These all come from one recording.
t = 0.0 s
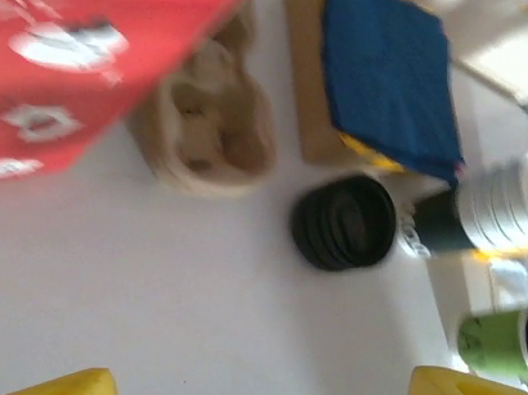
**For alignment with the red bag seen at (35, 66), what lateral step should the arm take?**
Left 88 mm.

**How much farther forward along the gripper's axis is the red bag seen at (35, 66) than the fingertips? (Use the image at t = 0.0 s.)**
132 mm.

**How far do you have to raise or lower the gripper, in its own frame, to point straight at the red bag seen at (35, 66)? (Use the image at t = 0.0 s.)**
Up 36 mm.

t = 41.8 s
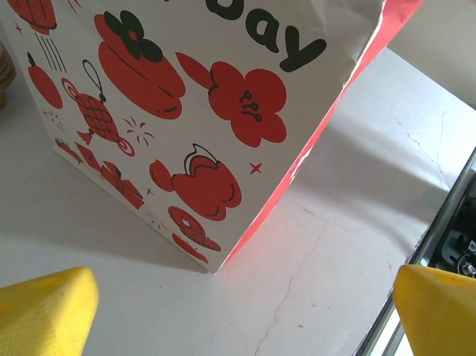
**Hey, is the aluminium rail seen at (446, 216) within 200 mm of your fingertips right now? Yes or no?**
No.

